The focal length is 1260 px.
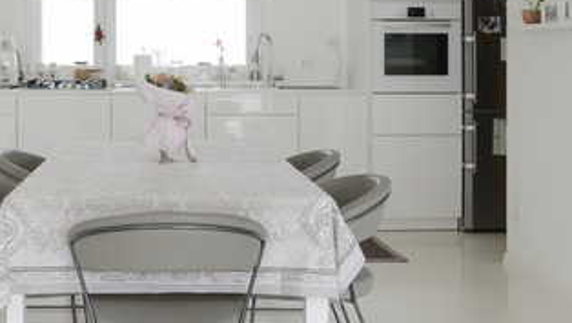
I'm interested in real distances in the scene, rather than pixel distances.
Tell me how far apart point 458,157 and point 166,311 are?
5.06 metres

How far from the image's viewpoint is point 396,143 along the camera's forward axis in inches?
342

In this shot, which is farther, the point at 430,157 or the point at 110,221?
the point at 430,157

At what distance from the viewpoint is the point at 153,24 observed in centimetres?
956

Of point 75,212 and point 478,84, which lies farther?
point 478,84

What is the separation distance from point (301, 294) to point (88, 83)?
5.42m

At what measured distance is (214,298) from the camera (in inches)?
161

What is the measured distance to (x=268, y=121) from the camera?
348 inches

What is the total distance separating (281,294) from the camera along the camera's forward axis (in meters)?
3.97

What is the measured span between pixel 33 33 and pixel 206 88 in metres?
1.40

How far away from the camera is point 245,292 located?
3.97 m

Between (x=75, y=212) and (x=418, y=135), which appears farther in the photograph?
(x=418, y=135)

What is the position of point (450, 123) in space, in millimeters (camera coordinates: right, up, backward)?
(1141, 265, -8680)

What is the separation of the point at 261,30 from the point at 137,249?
599 centimetres

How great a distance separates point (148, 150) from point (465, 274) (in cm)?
245

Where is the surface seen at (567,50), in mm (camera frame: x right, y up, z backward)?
(1443, 571, -6392)

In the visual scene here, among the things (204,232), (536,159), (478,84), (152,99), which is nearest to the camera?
(204,232)

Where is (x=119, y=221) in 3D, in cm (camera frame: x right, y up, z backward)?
(-47, -17, -365)

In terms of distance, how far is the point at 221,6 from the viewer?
9.54 m

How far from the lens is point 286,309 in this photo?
628 cm

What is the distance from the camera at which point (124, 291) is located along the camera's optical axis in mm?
3991

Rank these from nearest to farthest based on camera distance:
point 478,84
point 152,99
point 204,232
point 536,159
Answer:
point 204,232, point 152,99, point 536,159, point 478,84

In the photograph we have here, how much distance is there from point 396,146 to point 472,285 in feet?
6.47
